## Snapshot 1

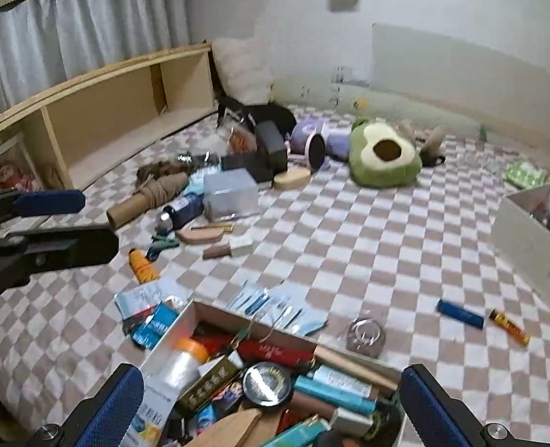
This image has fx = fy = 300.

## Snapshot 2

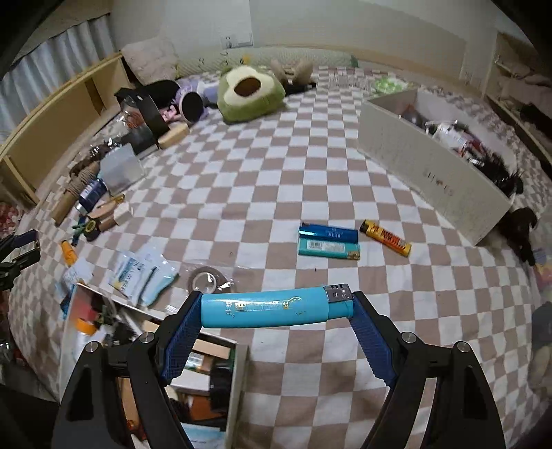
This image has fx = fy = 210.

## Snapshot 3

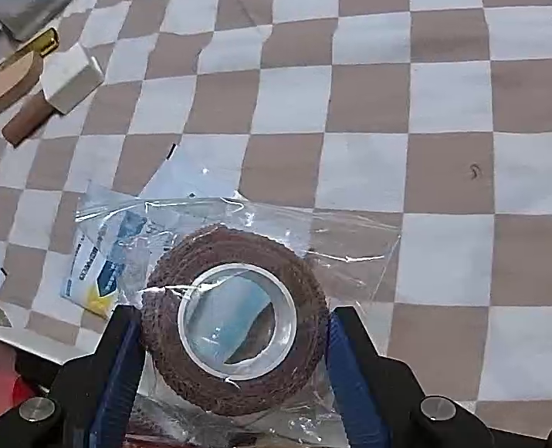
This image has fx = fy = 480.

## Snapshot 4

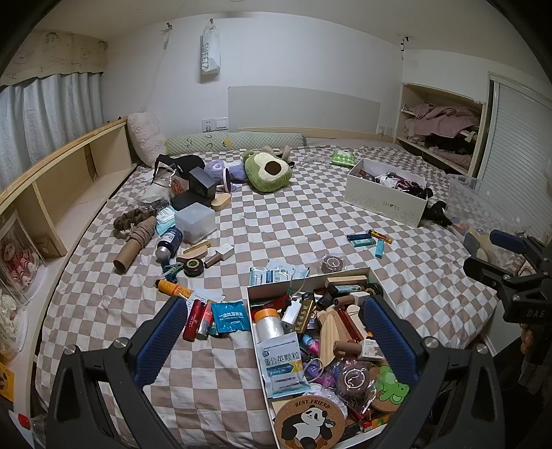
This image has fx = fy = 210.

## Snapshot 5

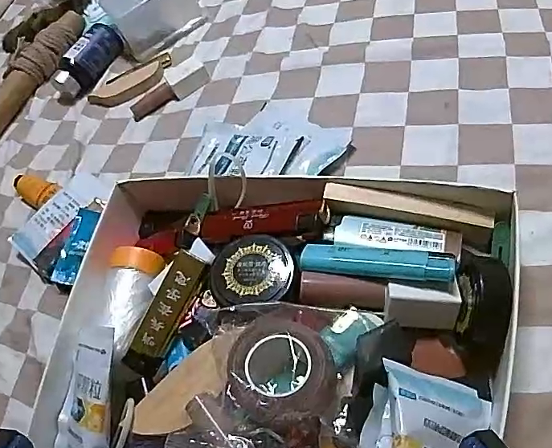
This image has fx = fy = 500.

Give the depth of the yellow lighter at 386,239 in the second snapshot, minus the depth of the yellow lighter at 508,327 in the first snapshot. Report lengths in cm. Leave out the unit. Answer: -6.4
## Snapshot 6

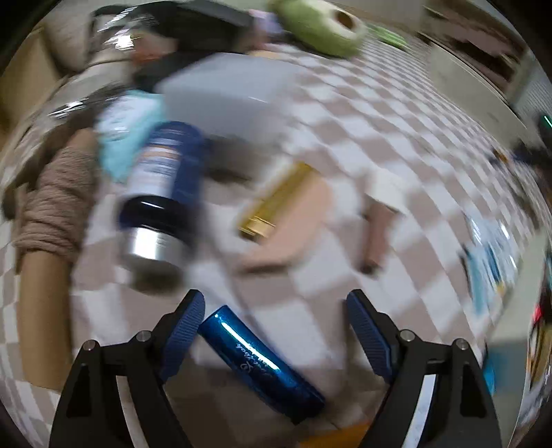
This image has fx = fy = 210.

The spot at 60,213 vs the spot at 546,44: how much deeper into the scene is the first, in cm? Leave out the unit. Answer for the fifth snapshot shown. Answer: 6.1
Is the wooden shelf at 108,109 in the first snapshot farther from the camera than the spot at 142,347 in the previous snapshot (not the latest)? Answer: yes
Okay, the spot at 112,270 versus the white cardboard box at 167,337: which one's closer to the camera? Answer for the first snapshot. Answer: white cardboard box at 167,337
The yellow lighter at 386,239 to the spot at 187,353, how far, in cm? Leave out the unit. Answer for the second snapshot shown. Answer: 26.6
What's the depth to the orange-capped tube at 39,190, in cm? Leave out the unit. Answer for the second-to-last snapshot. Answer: 44.4
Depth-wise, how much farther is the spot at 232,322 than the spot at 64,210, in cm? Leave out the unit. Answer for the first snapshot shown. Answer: 14.9
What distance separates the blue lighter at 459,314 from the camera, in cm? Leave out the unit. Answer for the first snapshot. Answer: 36.1
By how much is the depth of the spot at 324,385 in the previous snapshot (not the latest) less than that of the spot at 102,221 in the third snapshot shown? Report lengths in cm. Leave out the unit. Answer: 3.9
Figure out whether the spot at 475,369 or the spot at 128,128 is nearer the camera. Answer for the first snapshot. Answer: spot at 475,369
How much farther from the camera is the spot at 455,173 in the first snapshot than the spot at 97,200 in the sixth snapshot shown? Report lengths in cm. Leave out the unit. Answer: 62.1
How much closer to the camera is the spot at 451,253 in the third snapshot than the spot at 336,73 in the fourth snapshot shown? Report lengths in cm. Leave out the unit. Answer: 92.5
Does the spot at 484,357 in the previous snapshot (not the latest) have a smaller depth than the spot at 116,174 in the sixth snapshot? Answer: no
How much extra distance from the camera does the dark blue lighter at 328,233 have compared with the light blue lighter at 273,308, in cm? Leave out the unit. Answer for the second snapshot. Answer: 17.1
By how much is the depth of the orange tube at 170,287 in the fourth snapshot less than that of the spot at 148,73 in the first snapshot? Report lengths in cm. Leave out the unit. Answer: 69.2
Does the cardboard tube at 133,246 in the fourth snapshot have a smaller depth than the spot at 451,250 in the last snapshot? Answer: no
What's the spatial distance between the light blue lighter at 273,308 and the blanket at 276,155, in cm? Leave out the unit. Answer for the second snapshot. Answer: 34.0
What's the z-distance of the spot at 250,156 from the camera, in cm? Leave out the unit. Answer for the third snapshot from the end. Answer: 79.3
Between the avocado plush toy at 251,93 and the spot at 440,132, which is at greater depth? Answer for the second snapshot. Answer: avocado plush toy at 251,93
